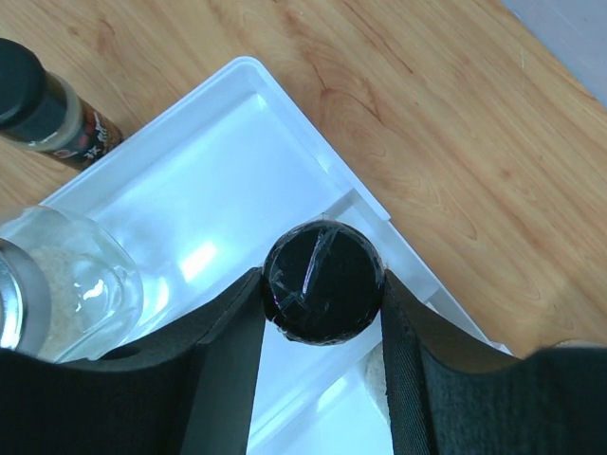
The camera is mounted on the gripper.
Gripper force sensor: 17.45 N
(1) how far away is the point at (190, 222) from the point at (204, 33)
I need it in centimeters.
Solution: 14 centimeters.
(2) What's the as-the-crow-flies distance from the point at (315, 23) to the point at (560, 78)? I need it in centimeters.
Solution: 19 centimeters.
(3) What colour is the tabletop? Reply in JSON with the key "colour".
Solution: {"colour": "light brown"}
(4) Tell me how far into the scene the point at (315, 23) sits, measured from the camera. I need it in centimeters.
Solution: 30 centimeters.
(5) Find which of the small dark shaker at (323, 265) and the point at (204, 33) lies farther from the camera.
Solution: The point at (204, 33).
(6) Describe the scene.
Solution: A black two-fingered gripper holds an object with a round, glossy black top above a white divided tray on a wood-grain surface. To the left are a clear glass jar with a metallic lid and a small black-capped bottle with a dark label.
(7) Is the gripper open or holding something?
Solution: Holding something
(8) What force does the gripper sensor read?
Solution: 17.45 N
